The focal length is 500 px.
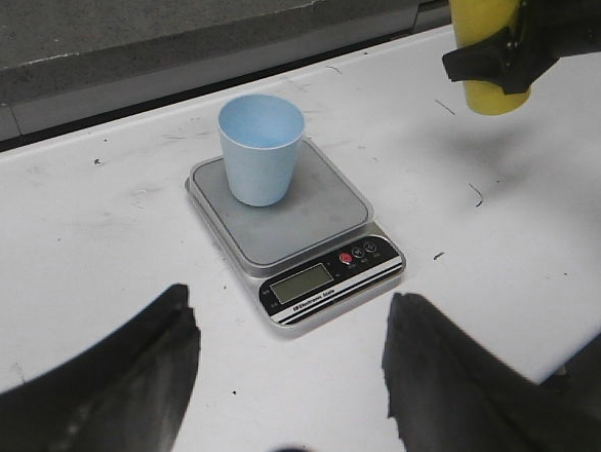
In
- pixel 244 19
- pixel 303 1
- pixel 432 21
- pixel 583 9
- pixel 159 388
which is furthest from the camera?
pixel 432 21

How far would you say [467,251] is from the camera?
1.678ft

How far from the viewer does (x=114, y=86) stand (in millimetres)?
570

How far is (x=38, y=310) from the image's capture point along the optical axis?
42.5cm

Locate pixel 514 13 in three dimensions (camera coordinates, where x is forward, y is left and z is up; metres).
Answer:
(0.425, -0.182, 0.180)

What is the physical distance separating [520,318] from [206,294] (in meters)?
0.28

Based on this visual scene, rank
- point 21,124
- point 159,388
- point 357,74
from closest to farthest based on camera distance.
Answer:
point 159,388
point 21,124
point 357,74

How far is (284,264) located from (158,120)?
0.28 m

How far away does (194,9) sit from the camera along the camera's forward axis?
596mm

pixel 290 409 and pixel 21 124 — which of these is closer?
pixel 290 409

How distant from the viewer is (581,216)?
1.842 feet

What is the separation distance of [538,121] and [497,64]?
0.951ft

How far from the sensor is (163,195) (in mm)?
523

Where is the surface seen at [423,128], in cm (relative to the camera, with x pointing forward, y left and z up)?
(64.3, -15.8, 12.5)

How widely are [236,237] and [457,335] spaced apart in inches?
14.35

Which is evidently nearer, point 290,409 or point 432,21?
point 290,409

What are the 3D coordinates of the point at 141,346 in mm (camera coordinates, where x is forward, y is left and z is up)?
(88, 27, -21)

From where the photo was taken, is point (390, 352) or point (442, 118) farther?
point (442, 118)

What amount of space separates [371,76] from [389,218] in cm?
27.5

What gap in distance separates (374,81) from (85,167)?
40.0cm

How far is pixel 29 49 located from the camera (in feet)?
1.66

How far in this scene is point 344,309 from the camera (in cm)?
44.9

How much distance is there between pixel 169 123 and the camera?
601 mm
